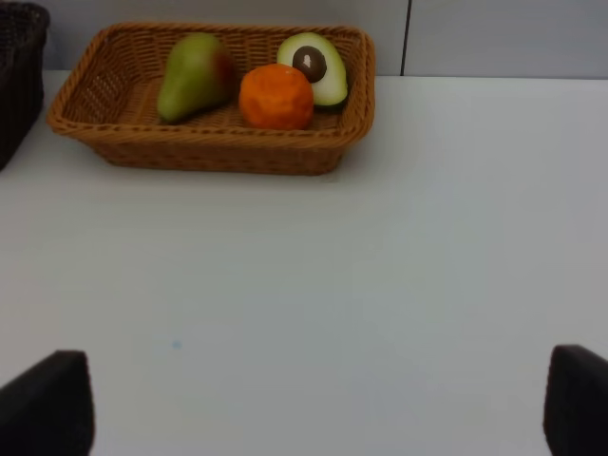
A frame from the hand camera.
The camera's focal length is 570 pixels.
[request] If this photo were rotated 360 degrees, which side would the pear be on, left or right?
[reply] left
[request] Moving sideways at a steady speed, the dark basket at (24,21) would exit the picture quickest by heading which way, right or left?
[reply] left
